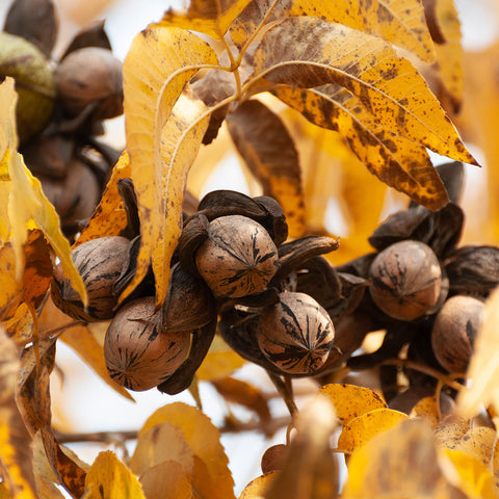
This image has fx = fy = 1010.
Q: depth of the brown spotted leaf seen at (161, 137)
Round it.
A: 27cm
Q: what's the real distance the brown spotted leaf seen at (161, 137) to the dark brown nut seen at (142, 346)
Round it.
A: 6cm
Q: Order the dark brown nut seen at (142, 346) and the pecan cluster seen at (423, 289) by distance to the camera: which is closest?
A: The dark brown nut
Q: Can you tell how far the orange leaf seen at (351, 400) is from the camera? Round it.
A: 29cm
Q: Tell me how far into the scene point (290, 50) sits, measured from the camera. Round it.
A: 29cm
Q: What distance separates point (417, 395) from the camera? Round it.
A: 32cm
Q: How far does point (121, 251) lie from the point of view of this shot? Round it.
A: 28cm
